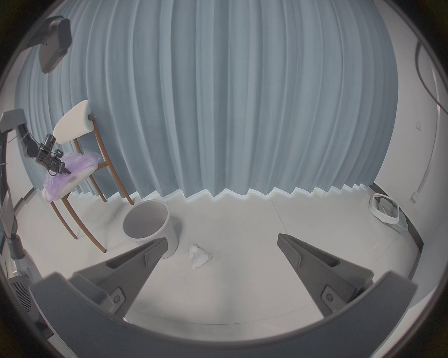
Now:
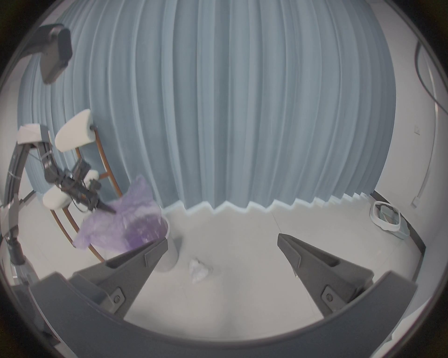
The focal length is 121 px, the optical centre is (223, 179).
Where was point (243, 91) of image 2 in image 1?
[243, 76]
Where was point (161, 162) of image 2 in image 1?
[160, 150]
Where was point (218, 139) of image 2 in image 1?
[218, 125]
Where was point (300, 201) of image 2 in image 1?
[300, 190]
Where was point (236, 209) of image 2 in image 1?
[236, 196]
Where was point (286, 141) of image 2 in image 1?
[287, 128]
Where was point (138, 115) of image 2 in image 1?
[136, 102]
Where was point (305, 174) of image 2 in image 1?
[305, 162]
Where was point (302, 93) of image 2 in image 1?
[303, 80]
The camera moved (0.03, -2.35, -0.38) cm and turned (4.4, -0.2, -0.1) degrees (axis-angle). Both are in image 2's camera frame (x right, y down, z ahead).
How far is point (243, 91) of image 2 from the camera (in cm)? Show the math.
Same point in image 1: (243, 76)
Lens distortion: too large to triangulate
Depth by eye ≈ 51.2 cm
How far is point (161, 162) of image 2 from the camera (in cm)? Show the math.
Same point in image 1: (160, 150)
Lens distortion: too large to triangulate
Depth by eye ≈ 71.2 cm
